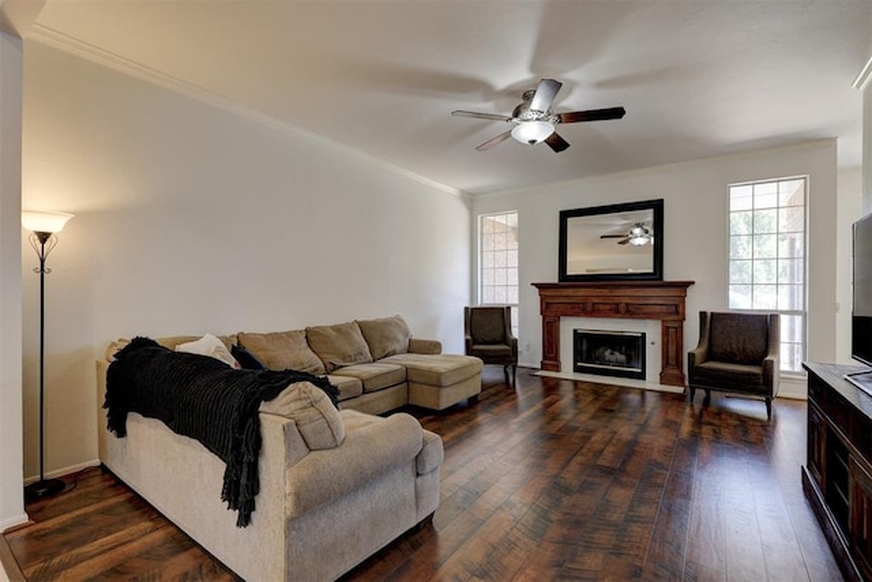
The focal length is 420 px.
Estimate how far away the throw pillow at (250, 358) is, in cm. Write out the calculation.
Endpoints: (233, 344), (261, 370)
True size ≈ 25.8 cm
Size in pixels = √((261 - 233)² + (370 - 344)²) = 38 px
Depth = focal length · true size / size in pixels = 420 · 25.8 / 38 = 285.2 cm
